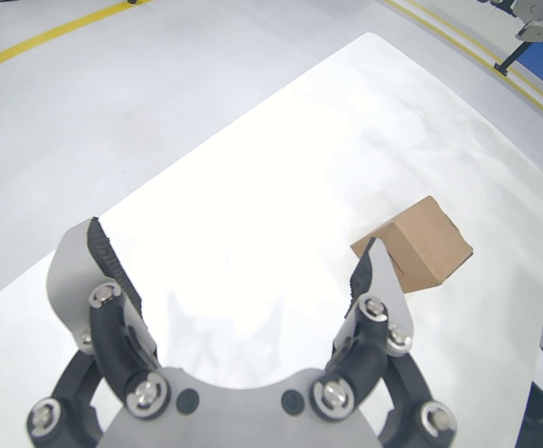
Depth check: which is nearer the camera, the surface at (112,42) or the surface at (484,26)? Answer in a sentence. The surface at (112,42) is nearer the lens.
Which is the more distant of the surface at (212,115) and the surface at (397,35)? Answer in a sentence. The farther one is the surface at (397,35).
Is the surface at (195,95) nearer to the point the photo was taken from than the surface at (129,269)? no
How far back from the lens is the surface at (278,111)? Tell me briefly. Close to 0.4 metres.
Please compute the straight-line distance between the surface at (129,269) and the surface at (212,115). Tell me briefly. Straight line: 1.1 metres.
